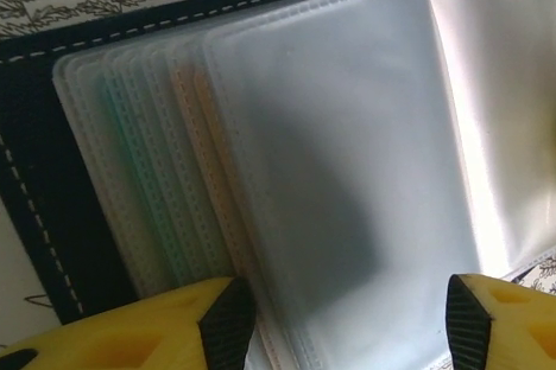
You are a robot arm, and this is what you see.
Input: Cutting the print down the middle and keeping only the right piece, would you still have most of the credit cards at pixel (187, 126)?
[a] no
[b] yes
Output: [a]
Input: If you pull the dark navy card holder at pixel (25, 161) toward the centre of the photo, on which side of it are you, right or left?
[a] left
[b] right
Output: [b]
